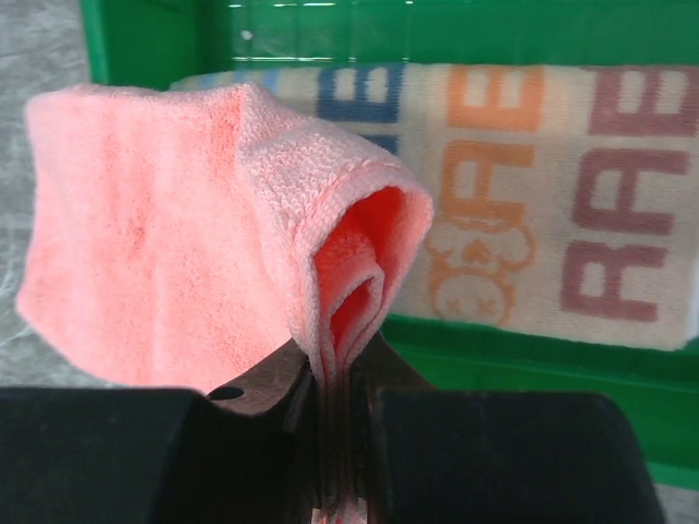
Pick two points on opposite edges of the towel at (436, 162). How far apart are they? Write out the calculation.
Actual span ≈ 12.2 cm
Endpoints: (435, 318), (437, 65)
Span in pixels = √((437 - 435)² + (318 - 65)²) = 253 px
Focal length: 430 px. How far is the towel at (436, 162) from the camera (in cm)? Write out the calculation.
Distance from the camera = focal length × actual span / span in pixels = 430 × 12.2 / 253 = 20.7 cm
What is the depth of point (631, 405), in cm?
21.9
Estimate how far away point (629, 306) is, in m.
0.20
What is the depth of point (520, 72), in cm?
18.6
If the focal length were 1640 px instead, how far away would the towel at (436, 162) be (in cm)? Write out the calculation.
Distance from the camera = focal length × actual span / span in pixels = 1640 × 12.2 / 253 = 79.1 cm
